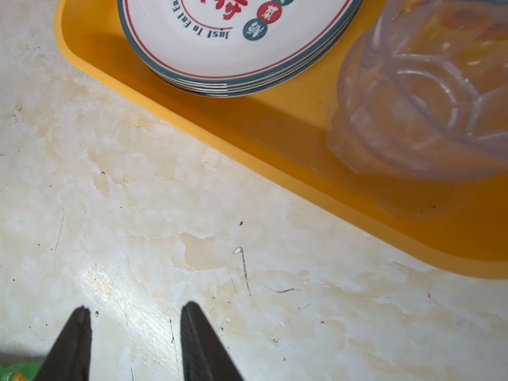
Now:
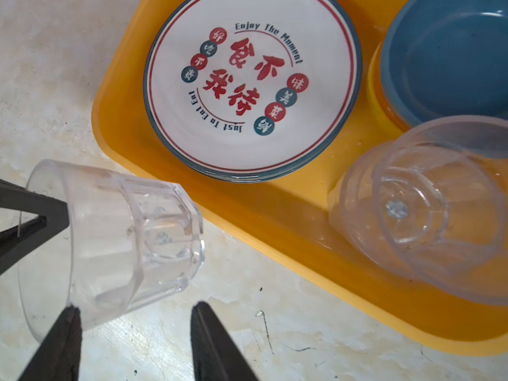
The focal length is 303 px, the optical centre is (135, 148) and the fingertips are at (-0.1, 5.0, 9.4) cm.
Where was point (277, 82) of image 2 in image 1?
out of view
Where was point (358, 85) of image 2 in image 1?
out of view
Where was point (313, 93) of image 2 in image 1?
out of view
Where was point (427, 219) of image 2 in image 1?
[451, 118]
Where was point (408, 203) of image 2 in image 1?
[429, 101]
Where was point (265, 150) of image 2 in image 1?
[255, 55]
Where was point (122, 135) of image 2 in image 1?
[94, 53]
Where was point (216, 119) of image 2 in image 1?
[200, 26]
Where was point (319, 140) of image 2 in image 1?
[319, 35]
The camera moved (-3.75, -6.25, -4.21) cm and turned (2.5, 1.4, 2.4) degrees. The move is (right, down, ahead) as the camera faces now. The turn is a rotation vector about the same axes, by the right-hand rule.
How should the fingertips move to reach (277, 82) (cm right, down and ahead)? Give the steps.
In image 1: out of view, so can't triangulate
Depth by eye ≈ 29.6 cm
Right of the camera ≈ 13.9 cm
Down from the camera ≈ -6.0 cm
From the fingertips = (right, down, depth) − fingertips = (13.9, -6.0, 29.6) − (-0.1, 5.0, 9.4) = (14.0, -11.0, 20.2) cm
Is that point where the fingertips would close? no
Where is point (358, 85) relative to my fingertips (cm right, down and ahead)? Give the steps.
In image 1: out of view, so can't triangulate
Depth by eye ≈ 25.0 cm
Right of the camera ≈ 18.5 cm
Down from the camera ≈ -4.8 cm
From the fingertips = (right, down, depth) − fingertips = (18.5, -4.8, 25.0) − (-0.1, 5.0, 9.4) = (18.6, -9.8, 15.6) cm
Is that point where the fingertips would close? no
